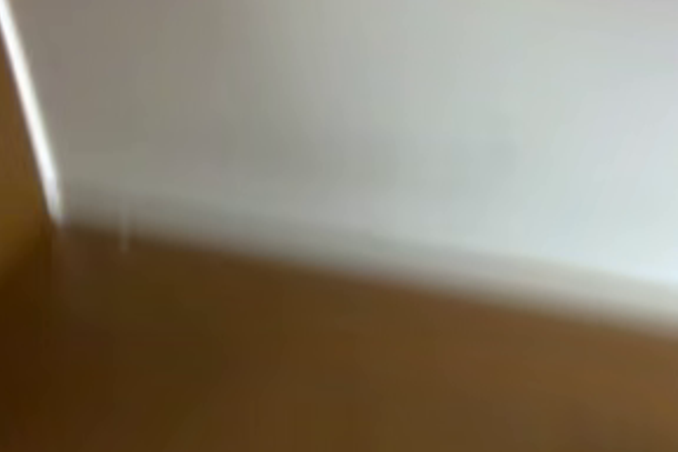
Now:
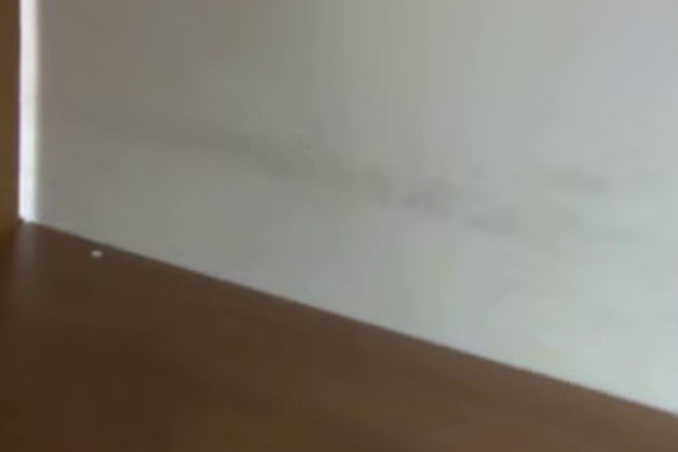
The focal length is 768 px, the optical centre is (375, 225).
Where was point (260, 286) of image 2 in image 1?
[261, 243]
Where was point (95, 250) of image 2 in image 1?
[121, 242]
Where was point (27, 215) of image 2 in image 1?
[56, 204]
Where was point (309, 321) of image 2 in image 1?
[306, 273]
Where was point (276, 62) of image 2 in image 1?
[241, 76]
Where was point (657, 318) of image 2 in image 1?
[577, 247]
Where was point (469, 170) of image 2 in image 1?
[416, 151]
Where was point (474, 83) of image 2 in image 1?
[410, 86]
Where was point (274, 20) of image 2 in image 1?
[232, 43]
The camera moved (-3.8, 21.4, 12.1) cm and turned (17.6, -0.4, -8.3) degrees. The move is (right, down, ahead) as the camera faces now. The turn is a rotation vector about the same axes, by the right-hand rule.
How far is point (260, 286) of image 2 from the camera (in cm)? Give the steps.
In image 1: (261, 243)
Lens distortion: small
Corrected for the turn = (261, 243) rotated by (-17.6, 0.4, 8.3) degrees = (241, 470)
Disparity in y = 470 - 286 = 184 px
Pixels from centre = 470 - 225 = 245 px
Depth = (focal length · move down - pixels from centre · move ahead) / disparity = (768 · 21.4 - 245 · 12.1) / 184 = (16435.2 - 2964.5) / 184 = 13470.7 / 184 = 73.2 cm
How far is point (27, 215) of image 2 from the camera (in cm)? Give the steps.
In image 1: (56, 204)
Lens distortion: small
Corrected for the turn = (56, 204) rotated by (-17.6, 0.4, 8.3) degrees = (42, 397)
Disparity in y = 397 - 215 = 182 px
Pixels from centre = 397 - 225 = 172 px
Depth = (focal length · move down - pixels from centre · move ahead) / disparity = (768 · 21.4 - 172 · 12.1) / 182 = (16435.2 - 2081.2) / 182 = 14354 / 182 = 78.9 cm
